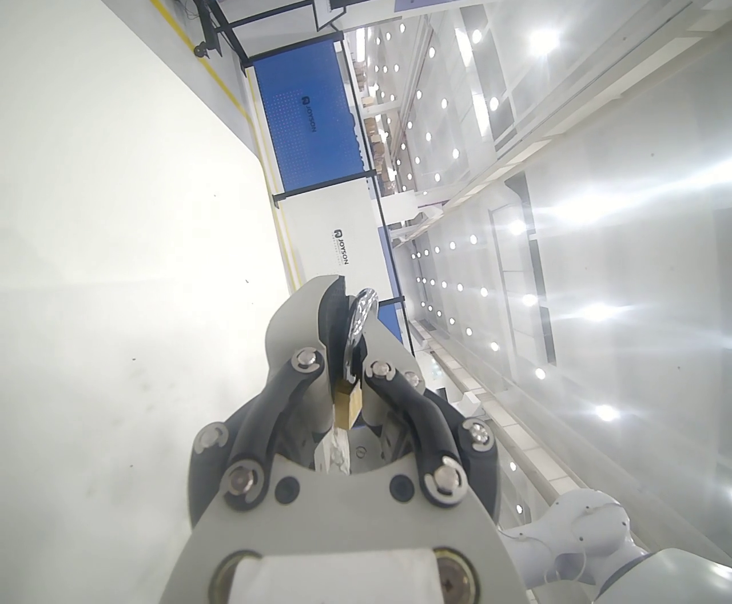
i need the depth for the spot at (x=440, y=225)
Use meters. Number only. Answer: 6.38
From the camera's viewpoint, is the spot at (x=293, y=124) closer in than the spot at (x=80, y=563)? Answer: nope
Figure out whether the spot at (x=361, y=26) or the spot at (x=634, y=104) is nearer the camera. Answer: spot at (x=634, y=104)
